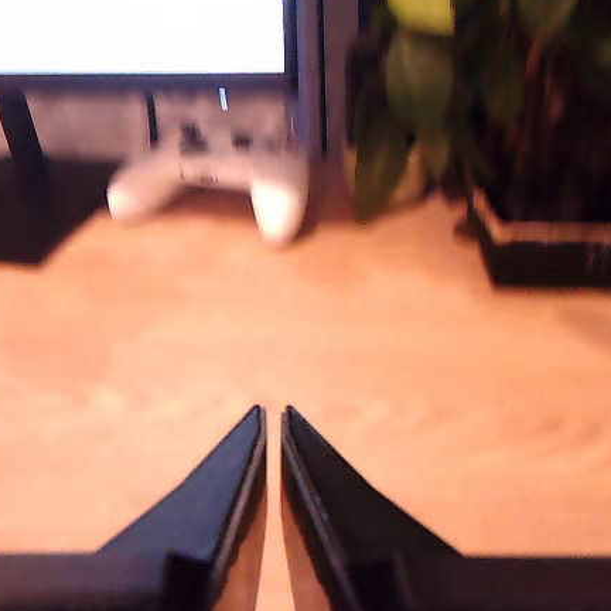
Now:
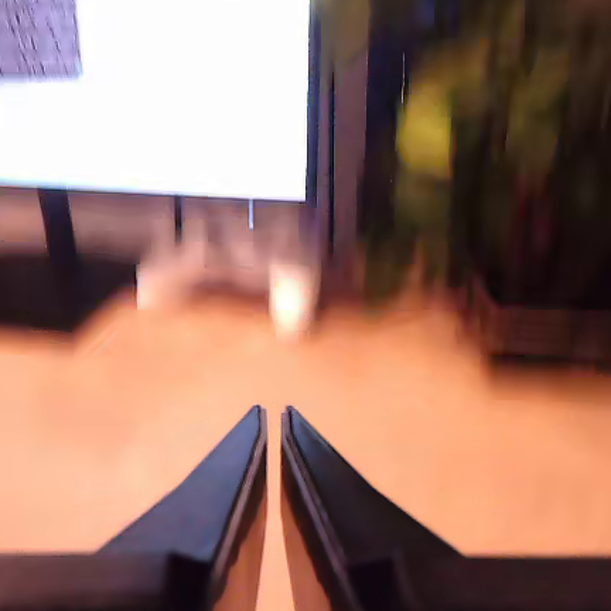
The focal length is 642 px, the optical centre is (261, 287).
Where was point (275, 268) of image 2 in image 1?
[257, 165]
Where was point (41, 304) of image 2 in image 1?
[6, 218]
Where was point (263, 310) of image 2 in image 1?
[247, 212]
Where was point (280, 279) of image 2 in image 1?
[264, 178]
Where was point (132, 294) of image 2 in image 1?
[104, 202]
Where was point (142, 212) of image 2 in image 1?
[110, 107]
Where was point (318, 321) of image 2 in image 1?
[307, 222]
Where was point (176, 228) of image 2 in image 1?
[148, 123]
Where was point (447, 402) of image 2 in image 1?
[447, 308]
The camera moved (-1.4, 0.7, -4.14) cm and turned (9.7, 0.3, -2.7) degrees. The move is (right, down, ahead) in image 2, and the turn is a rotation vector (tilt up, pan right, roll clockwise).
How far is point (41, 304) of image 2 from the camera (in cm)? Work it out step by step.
In image 1: (6, 218)
Lens distortion: small
Without the rotation = (6, 218) rotated by (-9.7, -0.3, 2.7) degrees = (4, 315)
Disparity in x = 4 - 41 = -37 px
Pixels from centre = 4 - 261 = -257 px
Depth = (focal length * move right - pixels from centre * move ahead) / disparity = (642 * (-1.4) - (-257) * (-4.14)) / (-37) = (-898.8 - 1063.98) / (-37) = -1962.78 / (-37) = 53.0 cm
